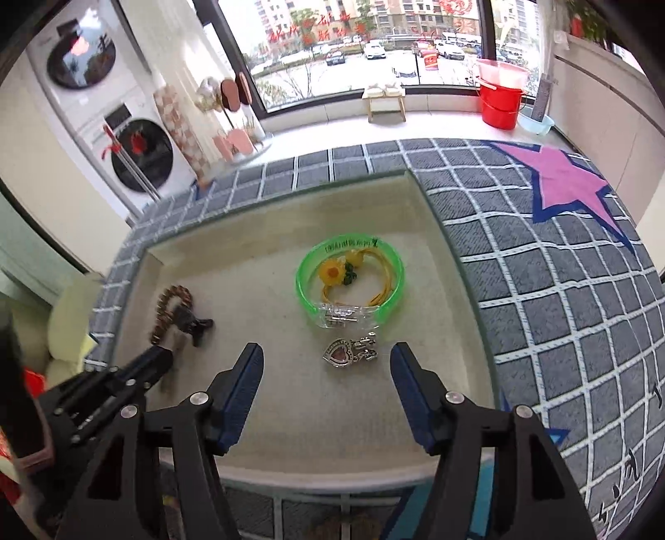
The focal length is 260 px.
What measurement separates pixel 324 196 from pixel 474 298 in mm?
141

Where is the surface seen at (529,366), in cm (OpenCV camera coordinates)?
(13.1, 5.3, 11.8)

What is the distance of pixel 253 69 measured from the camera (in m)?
1.299

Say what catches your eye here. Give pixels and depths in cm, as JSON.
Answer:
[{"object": "silver heart pendant", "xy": [342, 352], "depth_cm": 15.4}]

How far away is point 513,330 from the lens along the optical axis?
134 mm

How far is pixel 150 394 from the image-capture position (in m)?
0.172

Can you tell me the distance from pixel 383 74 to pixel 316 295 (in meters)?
1.871

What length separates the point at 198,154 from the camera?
152.2 centimetres

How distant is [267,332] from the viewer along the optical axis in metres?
0.178

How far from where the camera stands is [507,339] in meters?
0.132

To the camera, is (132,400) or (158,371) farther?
(158,371)

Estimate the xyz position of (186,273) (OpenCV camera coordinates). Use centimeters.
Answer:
(-14.3, -1.0, 23.6)

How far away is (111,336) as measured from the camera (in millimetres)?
230

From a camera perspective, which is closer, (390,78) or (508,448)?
(508,448)

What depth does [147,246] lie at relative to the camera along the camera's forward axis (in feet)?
0.788

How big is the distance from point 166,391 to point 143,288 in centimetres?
12.2

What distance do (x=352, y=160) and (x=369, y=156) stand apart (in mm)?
20

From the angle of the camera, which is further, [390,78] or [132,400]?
[390,78]
